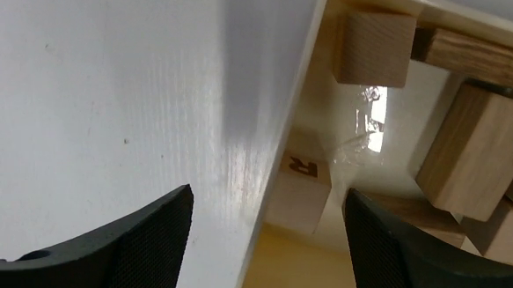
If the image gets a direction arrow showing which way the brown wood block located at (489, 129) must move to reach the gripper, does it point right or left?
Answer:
Left.
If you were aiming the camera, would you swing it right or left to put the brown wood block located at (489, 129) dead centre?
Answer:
Right.
